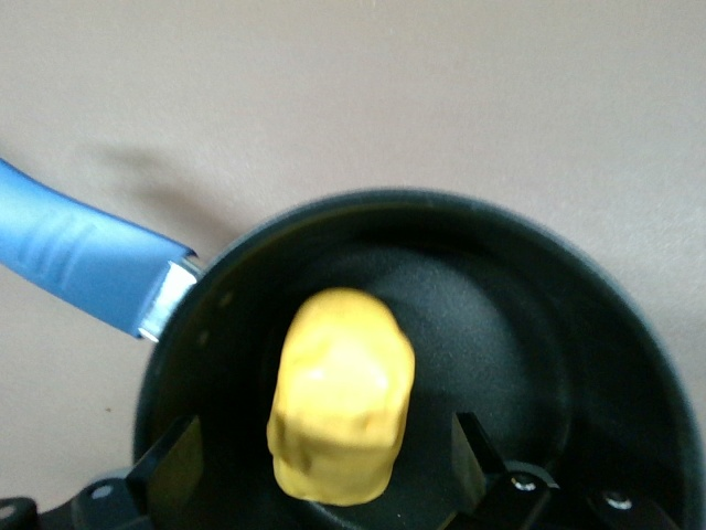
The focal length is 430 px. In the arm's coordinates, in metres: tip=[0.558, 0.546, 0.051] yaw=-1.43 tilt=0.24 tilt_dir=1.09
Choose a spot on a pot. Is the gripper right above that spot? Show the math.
Pot: at (527, 339)
Spot straight below the gripper: (329, 420)
Gap right in the picture ≈ 0.082 m
Gap up in the picture ≈ 0.026 m
Picture right, in the arm's axes = (cos(yaw), sin(yaw)) = (cos(-1.43), sin(-1.43)) = (0.140, -0.990)
Picture up, in the arm's axes = (-sin(yaw), cos(yaw)) = (0.990, 0.140)
Move = gap right · picture right + gap up · picture up = 0.082 · (0.140, -0.990) + 0.026 · (0.990, 0.140) = (0.037, -0.078) m
Goal = tip + move = (0.558, 0.546) + (0.037, -0.078) = (0.595, 0.468) m
Length of the move = √(0.037² + (-0.078)²) = 0.086 m
Lined up (within 0.02 m)? 0.086 ≥ 0.02, so no
